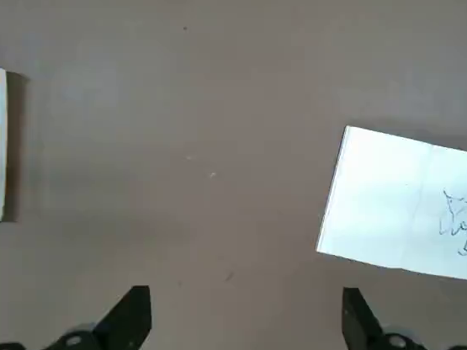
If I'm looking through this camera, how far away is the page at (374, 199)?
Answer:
53.3 centimetres from the camera.
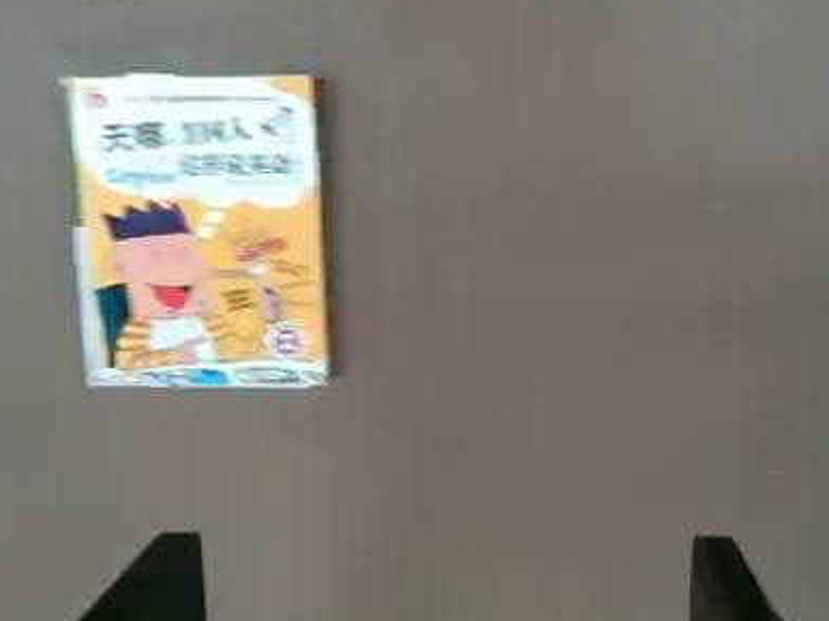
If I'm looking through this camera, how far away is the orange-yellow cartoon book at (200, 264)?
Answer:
62.9 centimetres from the camera.
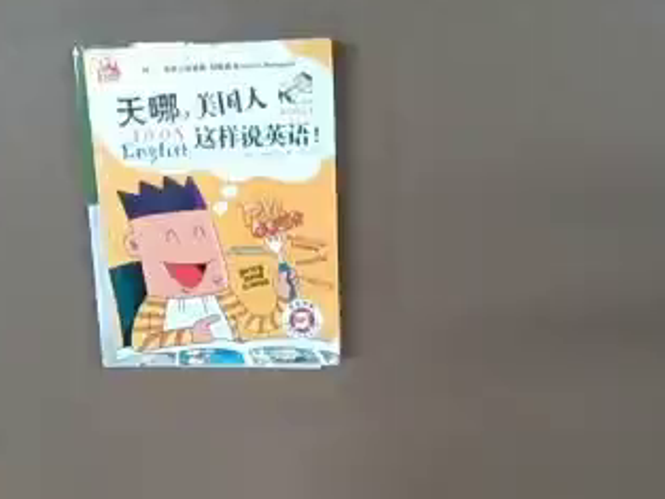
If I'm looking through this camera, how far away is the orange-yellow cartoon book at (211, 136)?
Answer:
58.6 centimetres from the camera.
